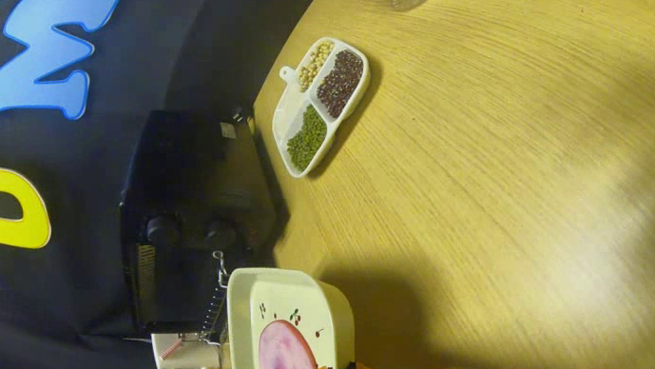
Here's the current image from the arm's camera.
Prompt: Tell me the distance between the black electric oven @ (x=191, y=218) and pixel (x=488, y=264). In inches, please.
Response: 10.9 in

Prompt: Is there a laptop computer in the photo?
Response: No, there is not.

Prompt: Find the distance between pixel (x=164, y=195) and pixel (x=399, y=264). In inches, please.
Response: 9.4 in

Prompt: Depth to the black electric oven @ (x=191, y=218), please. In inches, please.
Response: 11.6 in

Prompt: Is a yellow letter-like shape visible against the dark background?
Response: Yes, a yellow letter-like shape is visible against the dark background.

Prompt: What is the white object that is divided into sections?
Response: It is a compartmented dish holding what appear to be beans or grains.

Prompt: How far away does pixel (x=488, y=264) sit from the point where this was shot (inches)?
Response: 5.6 in

